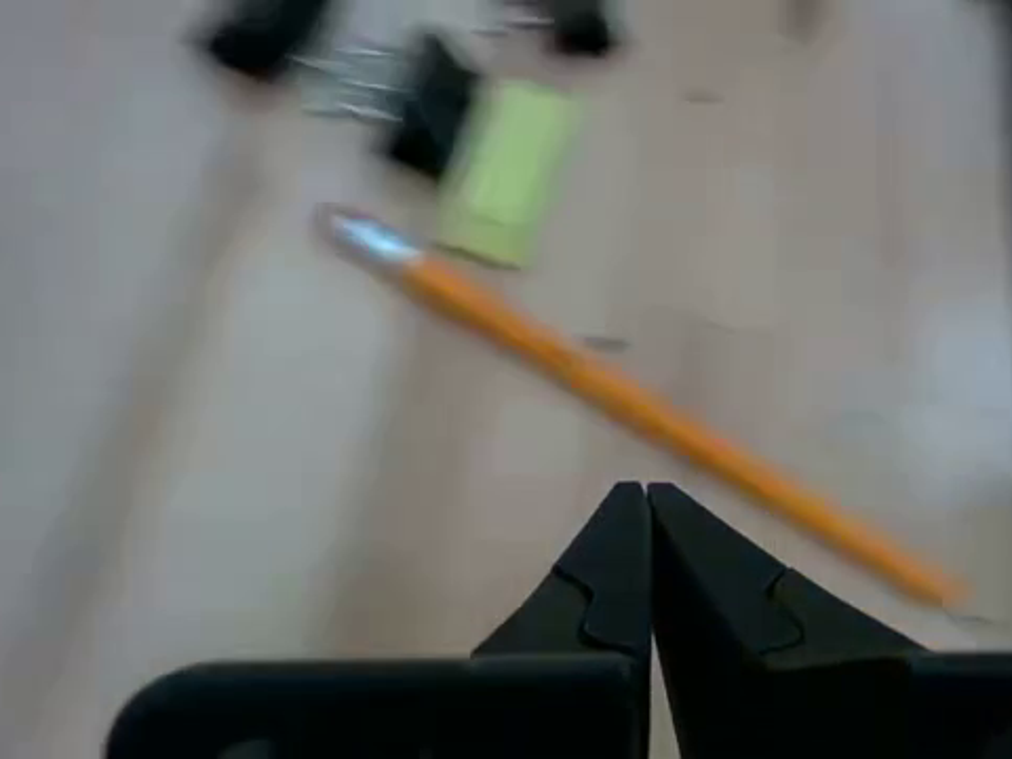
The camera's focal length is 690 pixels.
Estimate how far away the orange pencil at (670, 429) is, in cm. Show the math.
Real size ≈ 18.1 cm
Endpoints: (318, 210), (948, 602)
Size in the image = √((948 - 318)² + (602 - 210)²) = 742 px
Distance from the camera = focal length × real size / size in the image = 690 × 18.1 / 742 = 16.8 cm
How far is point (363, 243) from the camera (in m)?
0.157
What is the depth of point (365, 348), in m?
0.150
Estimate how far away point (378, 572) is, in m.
0.138
